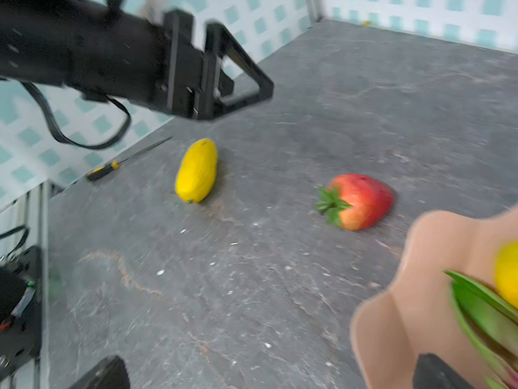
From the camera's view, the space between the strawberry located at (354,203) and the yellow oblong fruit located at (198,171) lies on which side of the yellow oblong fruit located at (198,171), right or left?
right
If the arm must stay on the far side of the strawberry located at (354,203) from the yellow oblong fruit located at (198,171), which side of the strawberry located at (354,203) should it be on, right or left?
right
